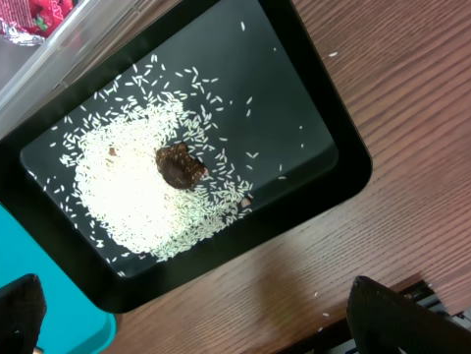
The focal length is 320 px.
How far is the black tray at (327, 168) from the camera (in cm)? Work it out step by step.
Physical span ≈ 19.7 cm
Edges: (117, 52), (225, 260)
Span in pixels = sqrt((225 - 117)^2 + (260 - 52)^2) = 234 px
Depth = focal length * physical span / span in pixels = 320 * 19.7 / 234 = 26.9 cm
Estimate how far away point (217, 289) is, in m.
0.335
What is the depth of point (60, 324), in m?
0.361
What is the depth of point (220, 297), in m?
0.338
